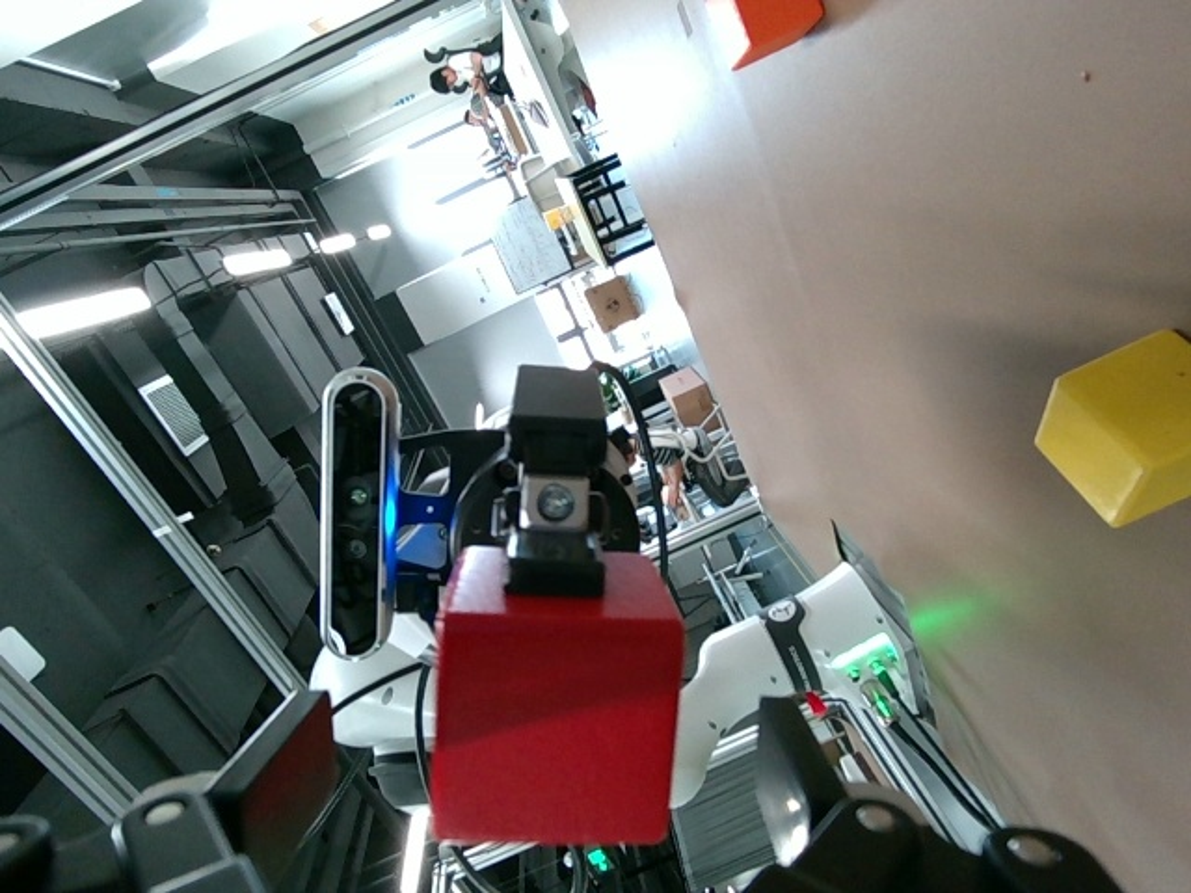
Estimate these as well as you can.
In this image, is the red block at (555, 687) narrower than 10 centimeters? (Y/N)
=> Y
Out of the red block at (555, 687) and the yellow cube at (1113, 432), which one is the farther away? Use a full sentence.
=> From the camera's viewpoint, the farther of the red block at (555, 687) and the yellow cube at (1113, 432) is the yellow cube.
